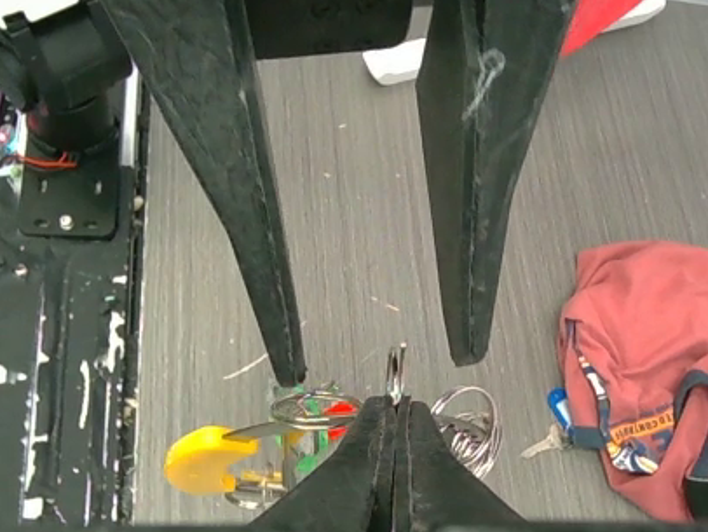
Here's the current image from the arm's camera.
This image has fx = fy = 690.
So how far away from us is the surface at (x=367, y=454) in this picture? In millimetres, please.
The surface at (x=367, y=454) sits about 105 mm away.
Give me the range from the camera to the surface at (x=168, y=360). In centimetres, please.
Approximately 52.3 cm.
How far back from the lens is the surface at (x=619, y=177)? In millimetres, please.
The camera is 681 mm from the surface at (x=619, y=177).
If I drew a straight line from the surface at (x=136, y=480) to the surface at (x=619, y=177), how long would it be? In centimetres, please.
I get 52.4 cm.
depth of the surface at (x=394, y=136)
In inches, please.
It's 25.6 in away.
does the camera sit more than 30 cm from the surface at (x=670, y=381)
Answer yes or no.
yes
